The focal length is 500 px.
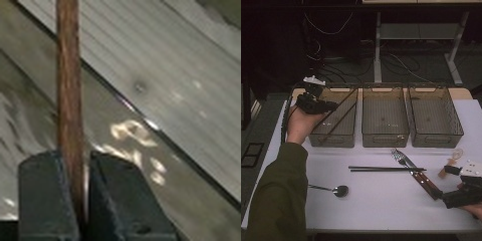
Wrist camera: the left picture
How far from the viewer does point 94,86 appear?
0.736 feet

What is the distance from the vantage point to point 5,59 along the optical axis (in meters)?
0.217

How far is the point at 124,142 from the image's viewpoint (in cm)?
22.8

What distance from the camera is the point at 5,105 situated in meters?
0.236

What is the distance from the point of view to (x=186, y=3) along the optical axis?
1.229ft

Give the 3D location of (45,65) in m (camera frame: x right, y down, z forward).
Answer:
(-0.037, -0.026, 0.239)

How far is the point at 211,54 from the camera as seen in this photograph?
356mm

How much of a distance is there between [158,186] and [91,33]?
14.9 cm

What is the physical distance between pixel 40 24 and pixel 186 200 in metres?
0.102

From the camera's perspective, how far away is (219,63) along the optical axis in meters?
0.353

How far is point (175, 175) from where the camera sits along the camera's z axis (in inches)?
8.39

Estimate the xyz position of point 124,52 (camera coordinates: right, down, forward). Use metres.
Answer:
(0.000, -0.044, 0.339)

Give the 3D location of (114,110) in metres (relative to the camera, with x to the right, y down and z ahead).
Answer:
(-0.004, -0.004, 0.222)

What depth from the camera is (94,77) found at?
22.2 centimetres
